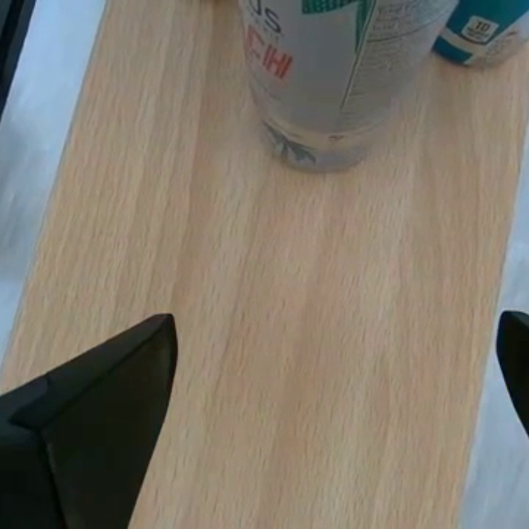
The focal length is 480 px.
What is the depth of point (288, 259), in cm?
19.9
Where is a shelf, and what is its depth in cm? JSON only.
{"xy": [294, 294], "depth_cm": 19.7}
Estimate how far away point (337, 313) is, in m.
0.197
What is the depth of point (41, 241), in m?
0.194
